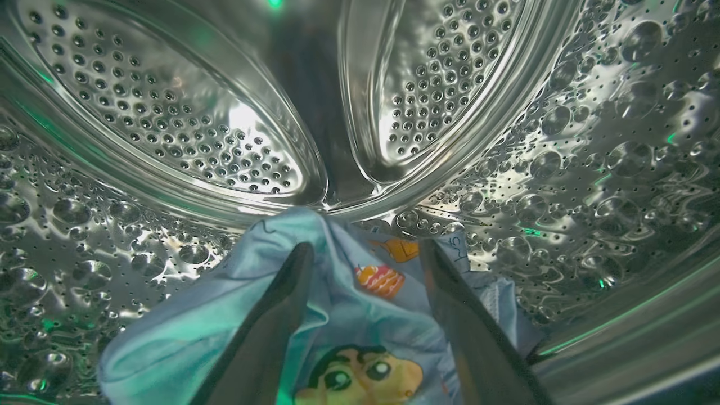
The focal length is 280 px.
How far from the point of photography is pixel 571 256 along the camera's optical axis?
205 mm

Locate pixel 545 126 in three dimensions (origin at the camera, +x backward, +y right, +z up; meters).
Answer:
(-0.241, 0.165, 0.079)

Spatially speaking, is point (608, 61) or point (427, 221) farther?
point (427, 221)

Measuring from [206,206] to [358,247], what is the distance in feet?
0.945

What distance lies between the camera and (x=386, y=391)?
97 mm

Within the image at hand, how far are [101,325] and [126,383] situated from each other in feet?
0.594

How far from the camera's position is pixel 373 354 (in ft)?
0.342

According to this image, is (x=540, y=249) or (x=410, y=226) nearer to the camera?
(x=540, y=249)

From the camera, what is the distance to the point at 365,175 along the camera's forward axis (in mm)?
341

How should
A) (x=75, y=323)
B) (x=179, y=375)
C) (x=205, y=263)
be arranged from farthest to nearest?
1. (x=205, y=263)
2. (x=75, y=323)
3. (x=179, y=375)

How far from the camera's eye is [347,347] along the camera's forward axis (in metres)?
0.105

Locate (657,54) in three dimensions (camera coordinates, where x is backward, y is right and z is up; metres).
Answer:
(-0.172, 0.200, 0.109)

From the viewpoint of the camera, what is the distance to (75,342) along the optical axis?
0.616 feet

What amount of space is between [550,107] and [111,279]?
0.416 metres

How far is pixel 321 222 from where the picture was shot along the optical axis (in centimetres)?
11.1

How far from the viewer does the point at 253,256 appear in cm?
10.6

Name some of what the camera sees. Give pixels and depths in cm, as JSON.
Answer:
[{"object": "clothes", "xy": [337, 315], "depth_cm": 10.8}]

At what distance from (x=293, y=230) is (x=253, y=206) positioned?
0.267 metres
